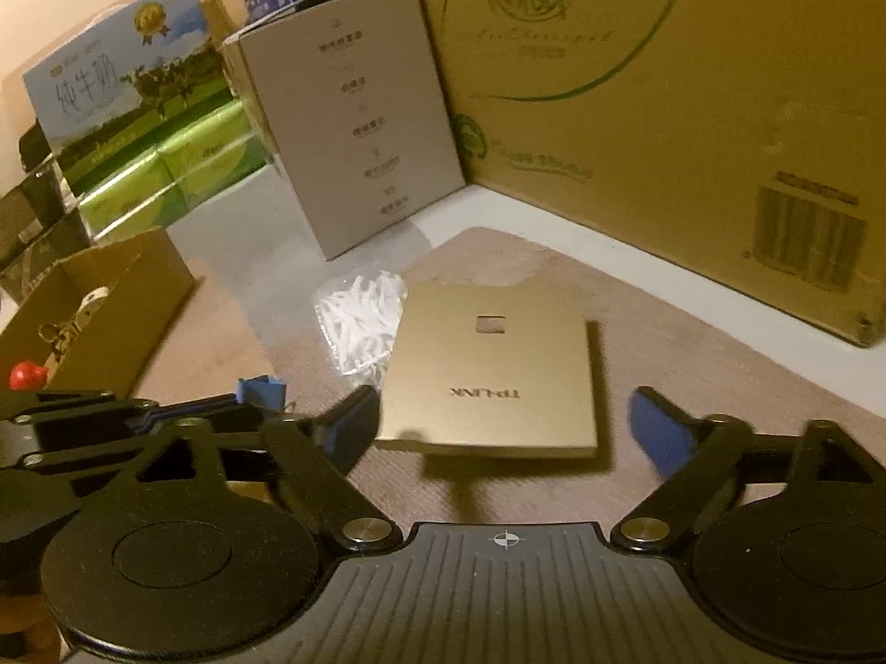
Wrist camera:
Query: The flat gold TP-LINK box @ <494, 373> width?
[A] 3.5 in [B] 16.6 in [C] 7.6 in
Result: A
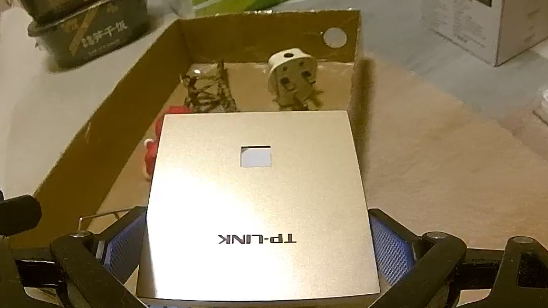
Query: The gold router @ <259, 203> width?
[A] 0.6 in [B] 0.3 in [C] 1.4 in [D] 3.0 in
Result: D
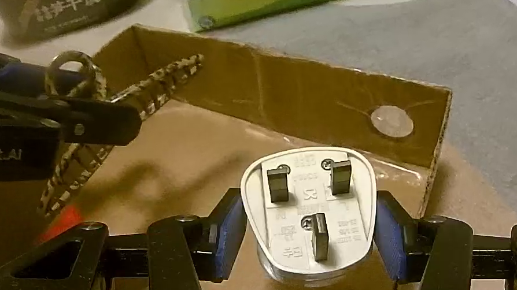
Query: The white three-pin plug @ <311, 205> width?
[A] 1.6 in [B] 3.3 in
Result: A
